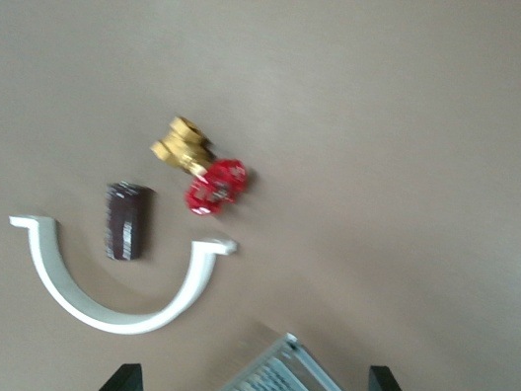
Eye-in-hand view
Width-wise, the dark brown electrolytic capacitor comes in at 0.032 metres.
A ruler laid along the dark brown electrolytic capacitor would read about 0.064 metres.
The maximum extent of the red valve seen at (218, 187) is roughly 0.051 metres.
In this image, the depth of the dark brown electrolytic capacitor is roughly 0.308 metres.
